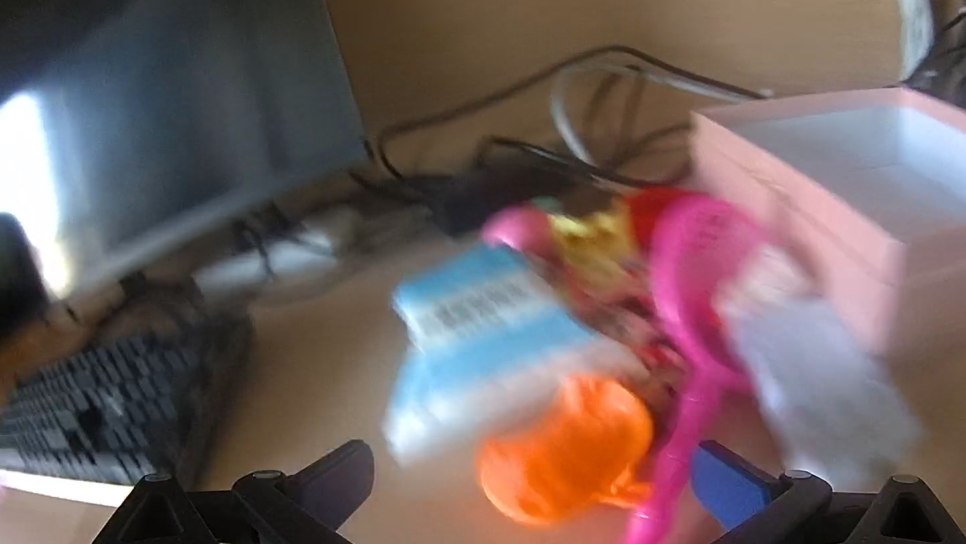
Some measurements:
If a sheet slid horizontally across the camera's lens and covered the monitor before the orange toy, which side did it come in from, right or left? Left
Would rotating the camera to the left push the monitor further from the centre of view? No
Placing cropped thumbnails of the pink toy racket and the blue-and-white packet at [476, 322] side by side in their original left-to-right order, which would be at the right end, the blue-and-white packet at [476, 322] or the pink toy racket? The pink toy racket
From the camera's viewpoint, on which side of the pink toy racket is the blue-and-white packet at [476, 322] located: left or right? Left
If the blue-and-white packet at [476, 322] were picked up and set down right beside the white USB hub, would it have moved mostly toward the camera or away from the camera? Away from the camera
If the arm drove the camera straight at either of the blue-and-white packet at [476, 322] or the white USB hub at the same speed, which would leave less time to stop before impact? The blue-and-white packet
